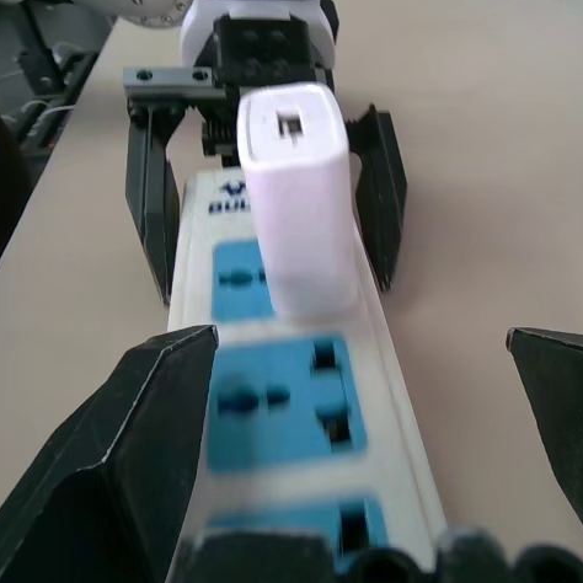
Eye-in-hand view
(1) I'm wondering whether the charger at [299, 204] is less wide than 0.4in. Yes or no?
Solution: No
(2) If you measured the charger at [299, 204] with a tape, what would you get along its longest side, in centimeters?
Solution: 6.1
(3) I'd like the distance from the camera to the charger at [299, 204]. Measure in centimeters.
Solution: 10.8
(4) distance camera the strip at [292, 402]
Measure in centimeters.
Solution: 11.3
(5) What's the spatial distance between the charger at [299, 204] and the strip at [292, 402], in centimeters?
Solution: 4.5
